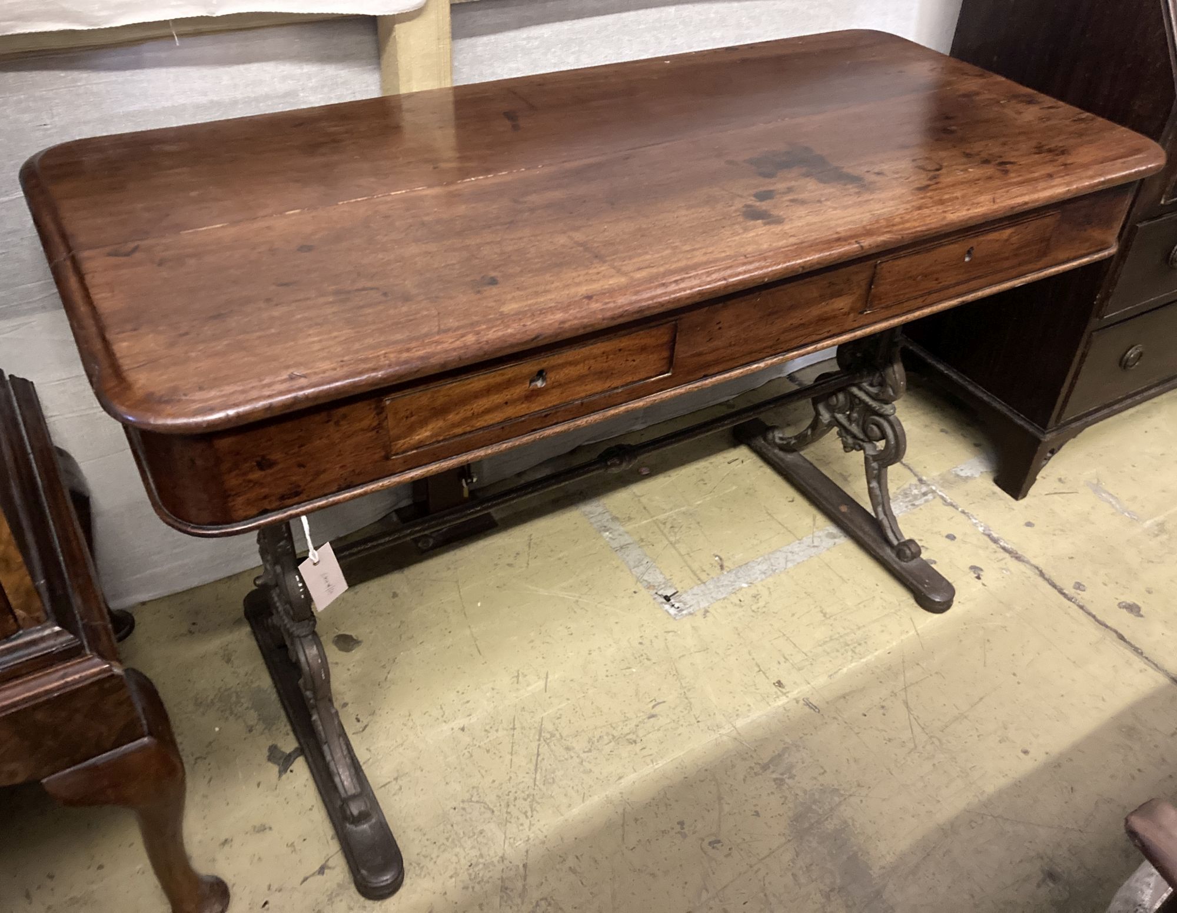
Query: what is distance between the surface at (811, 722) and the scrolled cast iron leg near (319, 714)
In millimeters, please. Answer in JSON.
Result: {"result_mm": 722}
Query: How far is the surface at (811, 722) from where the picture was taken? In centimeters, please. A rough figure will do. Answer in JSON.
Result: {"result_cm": 208}
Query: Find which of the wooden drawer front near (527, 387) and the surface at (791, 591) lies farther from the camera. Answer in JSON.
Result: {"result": "surface at (791, 591)"}
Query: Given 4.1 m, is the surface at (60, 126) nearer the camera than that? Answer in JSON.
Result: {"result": true}
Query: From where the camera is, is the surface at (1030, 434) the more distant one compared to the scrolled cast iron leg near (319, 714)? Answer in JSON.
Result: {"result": true}
